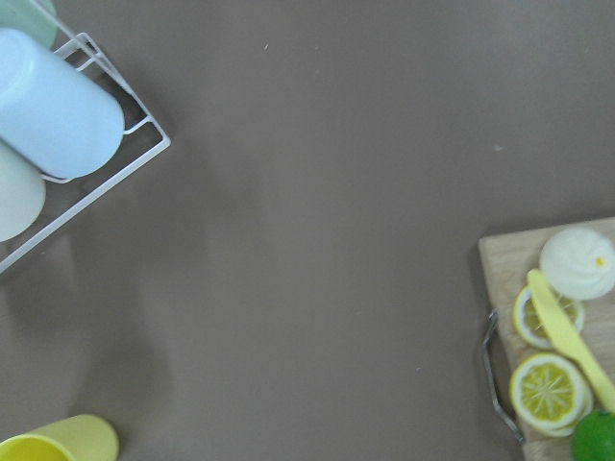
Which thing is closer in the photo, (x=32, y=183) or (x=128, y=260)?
(x=32, y=183)

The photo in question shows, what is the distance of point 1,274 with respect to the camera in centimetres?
40.2

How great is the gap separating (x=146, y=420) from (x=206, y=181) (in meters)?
0.215

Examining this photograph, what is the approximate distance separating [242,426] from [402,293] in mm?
180

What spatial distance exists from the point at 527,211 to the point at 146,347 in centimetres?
35.8

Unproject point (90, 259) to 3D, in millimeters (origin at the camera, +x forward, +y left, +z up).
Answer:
(401, 195, -24)

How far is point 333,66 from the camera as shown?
0.416 m

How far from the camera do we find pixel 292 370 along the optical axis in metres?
0.389

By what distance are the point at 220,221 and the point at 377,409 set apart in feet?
0.703

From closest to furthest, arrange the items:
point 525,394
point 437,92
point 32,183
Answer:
point 32,183
point 525,394
point 437,92

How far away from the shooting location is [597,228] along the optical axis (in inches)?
15.04

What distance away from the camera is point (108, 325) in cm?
39.5

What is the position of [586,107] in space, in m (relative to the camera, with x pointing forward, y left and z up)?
(0.409, -0.256, 0.116)

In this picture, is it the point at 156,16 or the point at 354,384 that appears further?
the point at 156,16

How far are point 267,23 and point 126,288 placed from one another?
27.7 centimetres

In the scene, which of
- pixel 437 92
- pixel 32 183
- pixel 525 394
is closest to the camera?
pixel 32 183

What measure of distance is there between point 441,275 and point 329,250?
0.333ft

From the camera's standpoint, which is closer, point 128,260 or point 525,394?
point 525,394

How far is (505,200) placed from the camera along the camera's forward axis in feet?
1.314

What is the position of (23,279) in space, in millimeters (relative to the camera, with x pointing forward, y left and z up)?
(401, 256, -41)

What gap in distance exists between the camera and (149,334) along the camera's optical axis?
0.394 metres

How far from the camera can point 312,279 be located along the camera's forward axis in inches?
15.61

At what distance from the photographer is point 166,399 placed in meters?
0.389
